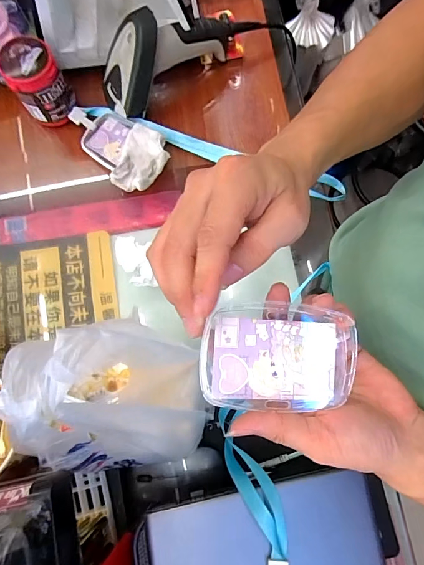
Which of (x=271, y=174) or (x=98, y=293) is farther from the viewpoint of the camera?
(x=98, y=293)

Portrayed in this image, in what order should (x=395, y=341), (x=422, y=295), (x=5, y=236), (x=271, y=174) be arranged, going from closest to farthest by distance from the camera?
(x=271, y=174)
(x=422, y=295)
(x=395, y=341)
(x=5, y=236)

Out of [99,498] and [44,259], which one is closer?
[99,498]

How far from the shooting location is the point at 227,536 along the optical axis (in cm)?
30.3

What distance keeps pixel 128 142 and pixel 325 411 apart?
0.416m

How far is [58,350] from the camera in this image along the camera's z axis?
207mm

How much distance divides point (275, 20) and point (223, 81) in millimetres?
501

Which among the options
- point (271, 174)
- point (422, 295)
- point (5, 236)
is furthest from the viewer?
point (5, 236)

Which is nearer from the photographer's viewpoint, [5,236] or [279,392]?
[279,392]

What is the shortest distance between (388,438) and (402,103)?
26.8 cm

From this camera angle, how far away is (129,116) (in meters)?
0.518

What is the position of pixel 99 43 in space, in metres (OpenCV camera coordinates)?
(-0.146, -0.312, 0.527)

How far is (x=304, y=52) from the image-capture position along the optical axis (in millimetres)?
943

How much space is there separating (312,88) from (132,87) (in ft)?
2.530

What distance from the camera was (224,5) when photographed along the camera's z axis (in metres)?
0.593

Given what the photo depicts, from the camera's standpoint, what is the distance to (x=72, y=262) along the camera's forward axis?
52.0 cm

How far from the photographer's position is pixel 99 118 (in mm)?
527

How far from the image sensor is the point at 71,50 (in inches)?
20.63

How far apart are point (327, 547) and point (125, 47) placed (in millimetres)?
598

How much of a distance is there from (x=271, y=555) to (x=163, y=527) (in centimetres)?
10.7

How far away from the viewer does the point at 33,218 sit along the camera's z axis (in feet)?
1.821

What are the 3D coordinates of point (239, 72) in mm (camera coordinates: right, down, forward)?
(45, -311, 573)

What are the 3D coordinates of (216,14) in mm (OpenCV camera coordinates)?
(11, -397, 585)
